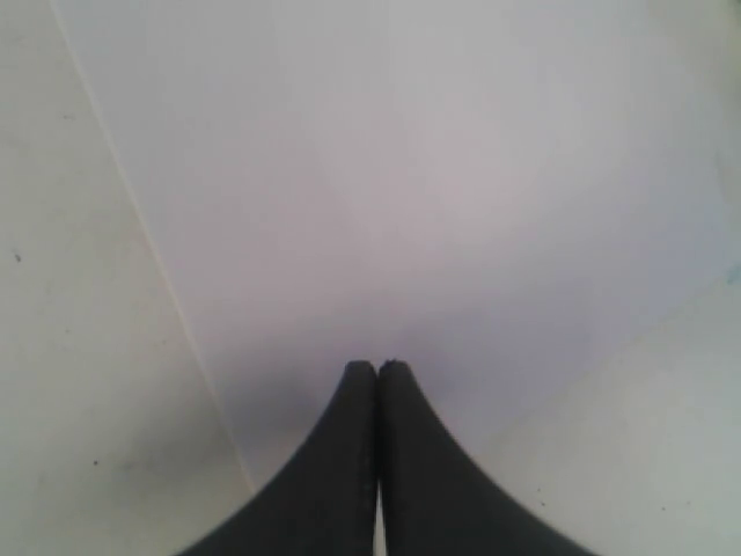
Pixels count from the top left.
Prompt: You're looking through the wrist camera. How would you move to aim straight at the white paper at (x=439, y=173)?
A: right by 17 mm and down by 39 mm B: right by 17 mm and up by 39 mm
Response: B

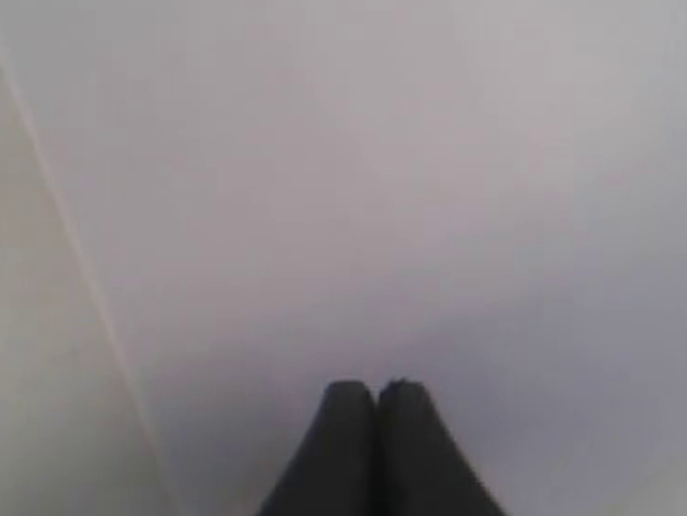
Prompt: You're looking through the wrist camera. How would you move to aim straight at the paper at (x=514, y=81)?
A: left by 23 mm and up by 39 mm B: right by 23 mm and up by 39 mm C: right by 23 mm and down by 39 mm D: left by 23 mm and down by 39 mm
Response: B

